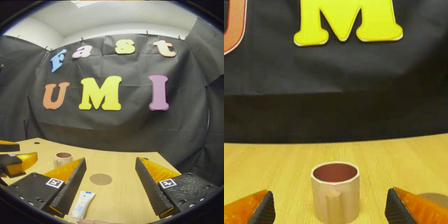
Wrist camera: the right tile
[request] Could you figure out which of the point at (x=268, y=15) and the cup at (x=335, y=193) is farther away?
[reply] the point at (x=268, y=15)
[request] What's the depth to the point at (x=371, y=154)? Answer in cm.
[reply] about 57.5 centimeters
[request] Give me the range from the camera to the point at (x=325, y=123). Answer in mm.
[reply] about 682 millimeters
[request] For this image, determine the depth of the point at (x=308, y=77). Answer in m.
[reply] about 0.646 meters
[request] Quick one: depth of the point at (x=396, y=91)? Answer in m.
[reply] about 0.647 meters
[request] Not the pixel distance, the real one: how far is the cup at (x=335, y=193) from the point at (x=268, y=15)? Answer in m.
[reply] about 0.608 meters
